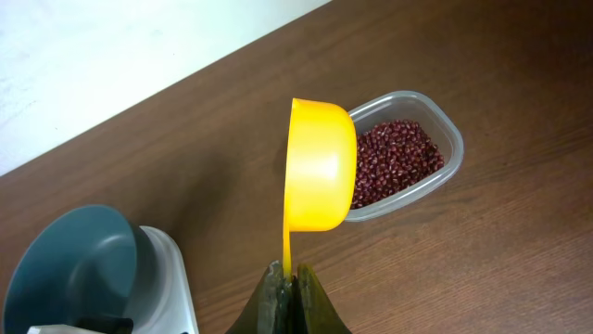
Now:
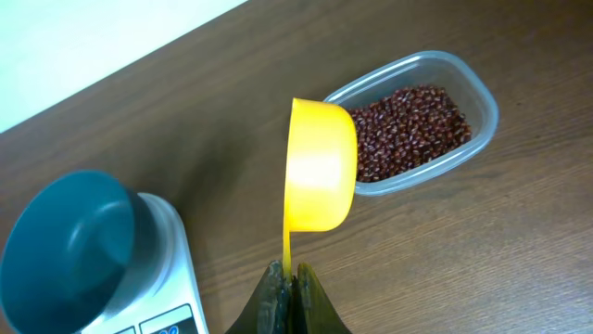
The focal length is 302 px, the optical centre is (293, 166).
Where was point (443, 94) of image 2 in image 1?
[417, 127]
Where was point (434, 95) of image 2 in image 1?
[409, 128]
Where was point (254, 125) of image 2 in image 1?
[248, 160]
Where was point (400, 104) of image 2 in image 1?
[379, 137]
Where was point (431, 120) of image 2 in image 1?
[407, 151]
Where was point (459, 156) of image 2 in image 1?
[434, 181]
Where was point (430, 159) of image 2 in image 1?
[408, 185]
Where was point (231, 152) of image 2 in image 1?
[227, 185]
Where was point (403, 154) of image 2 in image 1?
[384, 182]
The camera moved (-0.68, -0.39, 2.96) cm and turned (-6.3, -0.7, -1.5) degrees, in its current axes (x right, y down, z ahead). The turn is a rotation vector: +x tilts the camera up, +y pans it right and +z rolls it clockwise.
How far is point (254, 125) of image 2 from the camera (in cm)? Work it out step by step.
Same point in image 1: (248, 160)
Lens distortion: small
Corrected for the turn = (248, 160) rotated by (6.3, 0.7, 1.5) degrees = (252, 125)
Disparity in x = 252 - 254 = -2 px, too small to triangulate
Depth ≈ 41.8 cm
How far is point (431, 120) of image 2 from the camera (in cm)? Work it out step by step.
Same point in image 1: (407, 151)
Lens distortion: small
Corrected for the turn = (407, 151) rotated by (6.3, 0.7, 1.5) degrees = (413, 120)
Disparity in x = 413 - 431 = -18 px
Pixels from centre = 413 - 293 = 120 px
Depth = (focal length · move right - pixels from centre · move ahead) / disparity = (302 · (-0.68) - 120 · 2.96) / (-18) = (-205.36 - 355.2) / (-18) = -560.56 / (-18) = 31.1 cm
